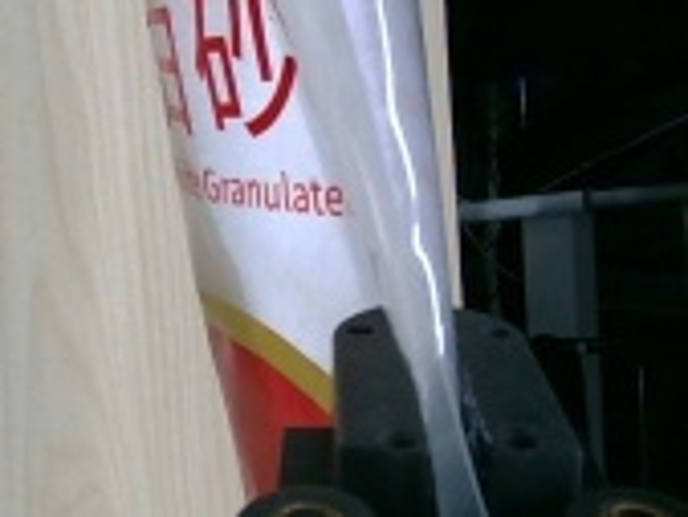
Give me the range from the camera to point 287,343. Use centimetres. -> 12.5
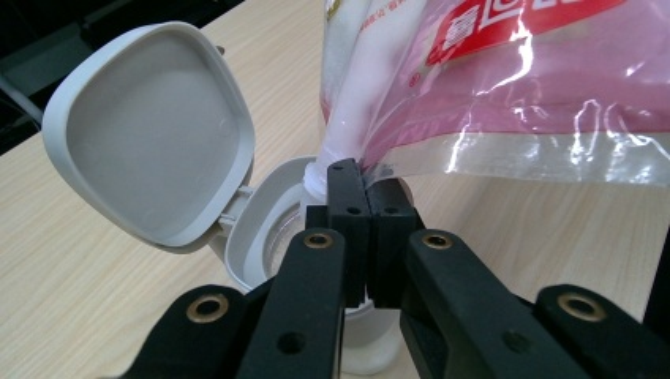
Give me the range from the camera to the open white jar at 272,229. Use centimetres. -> 16.9
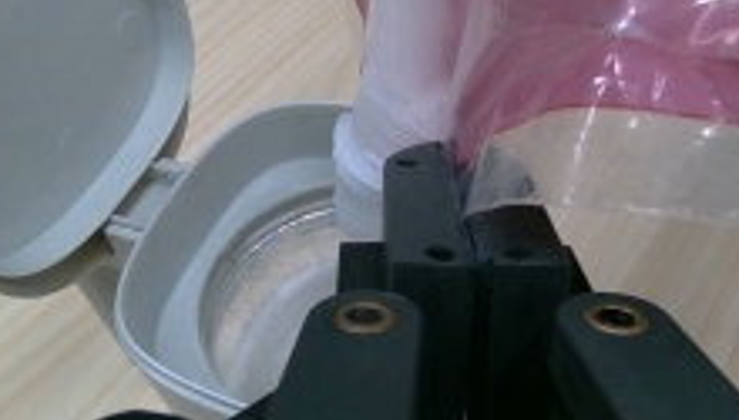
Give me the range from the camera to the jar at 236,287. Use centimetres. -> 17.2
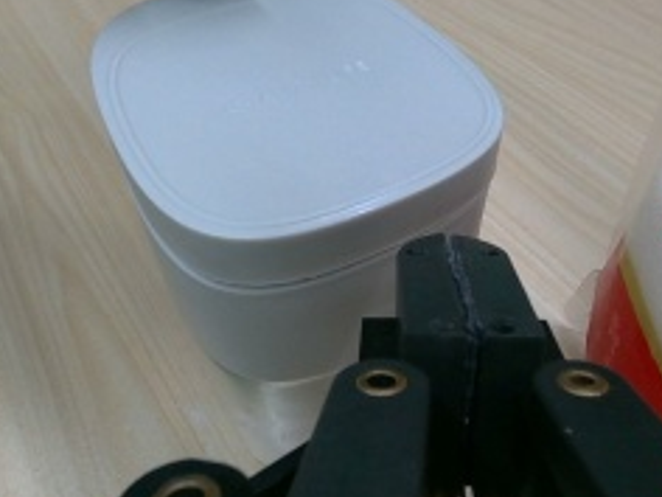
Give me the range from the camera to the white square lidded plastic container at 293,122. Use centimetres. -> 12.2
